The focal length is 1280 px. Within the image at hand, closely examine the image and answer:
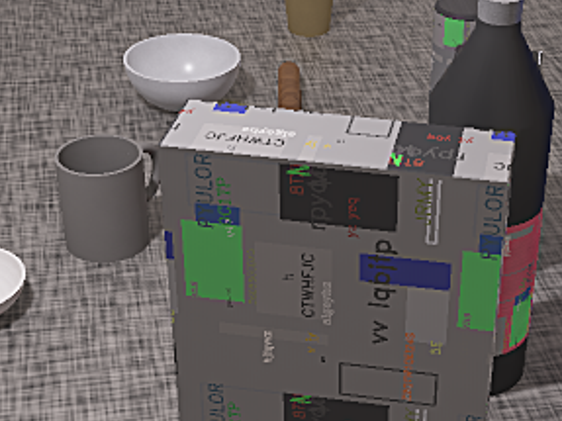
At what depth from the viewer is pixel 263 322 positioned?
0.755 metres

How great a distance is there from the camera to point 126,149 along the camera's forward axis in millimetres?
1156

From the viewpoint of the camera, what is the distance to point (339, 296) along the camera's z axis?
73.3cm

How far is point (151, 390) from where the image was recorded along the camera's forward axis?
988 millimetres

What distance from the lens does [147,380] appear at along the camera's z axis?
998 mm

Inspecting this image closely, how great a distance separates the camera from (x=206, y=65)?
4.712 ft

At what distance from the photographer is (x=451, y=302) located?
0.718 m

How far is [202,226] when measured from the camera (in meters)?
0.729
